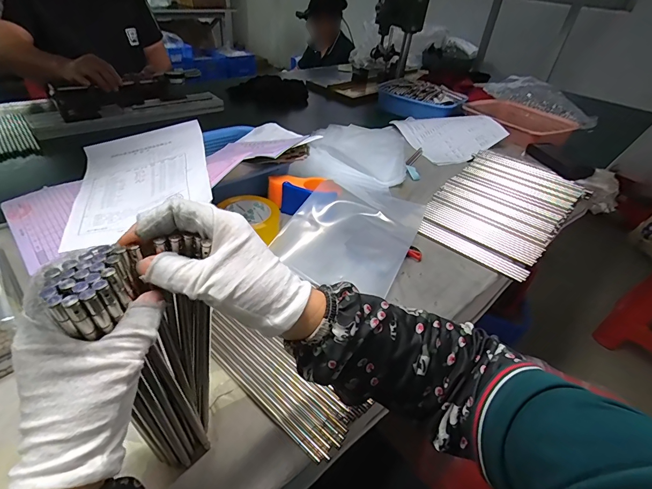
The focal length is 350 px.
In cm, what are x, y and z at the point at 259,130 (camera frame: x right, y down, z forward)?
(-15.1, -25.9, 79.9)

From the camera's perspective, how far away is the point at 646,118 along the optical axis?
4.841ft

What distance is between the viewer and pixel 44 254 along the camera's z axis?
0.46m

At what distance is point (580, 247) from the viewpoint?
1537 millimetres

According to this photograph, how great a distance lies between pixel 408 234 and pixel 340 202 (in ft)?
0.44

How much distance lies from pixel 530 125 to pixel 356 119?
55.0 centimetres

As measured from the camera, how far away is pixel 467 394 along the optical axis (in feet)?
0.91

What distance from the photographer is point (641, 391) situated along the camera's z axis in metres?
1.35

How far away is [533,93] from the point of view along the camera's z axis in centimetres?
134.8

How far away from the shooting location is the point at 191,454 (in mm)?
334

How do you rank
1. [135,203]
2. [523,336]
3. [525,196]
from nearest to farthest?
[135,203]
[525,196]
[523,336]

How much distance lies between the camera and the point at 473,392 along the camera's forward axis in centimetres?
27.4

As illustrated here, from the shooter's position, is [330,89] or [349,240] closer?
[349,240]

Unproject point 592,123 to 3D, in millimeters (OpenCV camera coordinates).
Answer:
(891, -404, 1181)

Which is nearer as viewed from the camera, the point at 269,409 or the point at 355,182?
the point at 269,409

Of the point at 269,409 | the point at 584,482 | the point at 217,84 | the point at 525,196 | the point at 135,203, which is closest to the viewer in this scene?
the point at 584,482

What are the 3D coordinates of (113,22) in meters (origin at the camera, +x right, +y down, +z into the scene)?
(-0.693, -0.725, 1.156)

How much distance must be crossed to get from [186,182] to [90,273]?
373 millimetres

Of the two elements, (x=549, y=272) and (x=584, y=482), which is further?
(x=549, y=272)

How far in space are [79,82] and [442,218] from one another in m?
0.90

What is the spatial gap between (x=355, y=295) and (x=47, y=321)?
193mm

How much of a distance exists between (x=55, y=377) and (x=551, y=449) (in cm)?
28.9

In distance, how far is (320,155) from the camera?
2.570 feet
